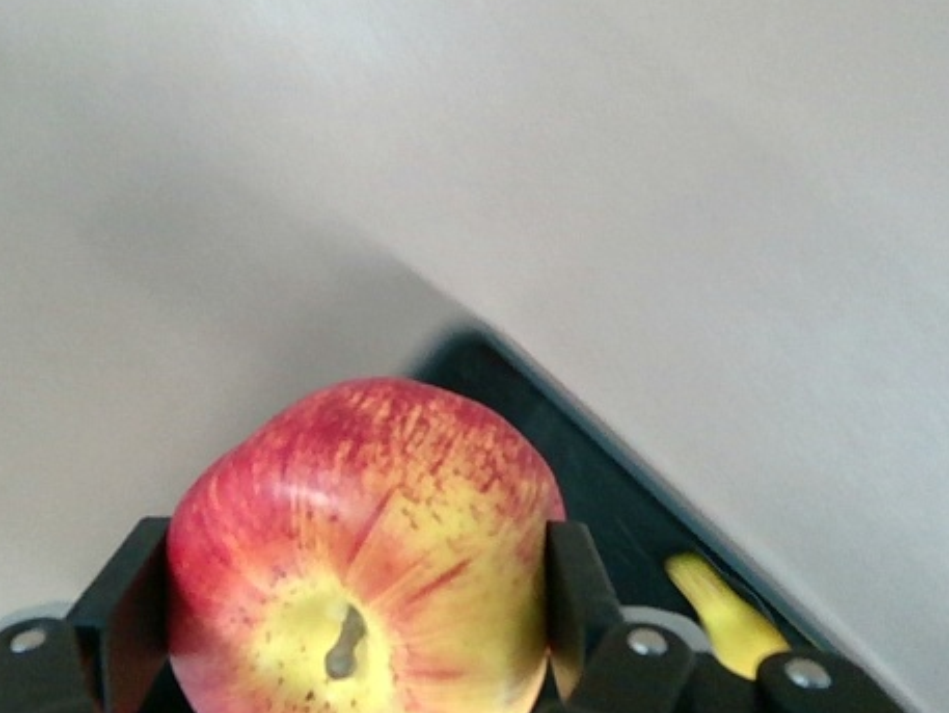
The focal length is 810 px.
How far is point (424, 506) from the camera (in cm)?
12.7
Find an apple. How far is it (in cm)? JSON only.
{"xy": [356, 551], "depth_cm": 12.5}
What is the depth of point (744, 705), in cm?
10.5
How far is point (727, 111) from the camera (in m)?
0.368
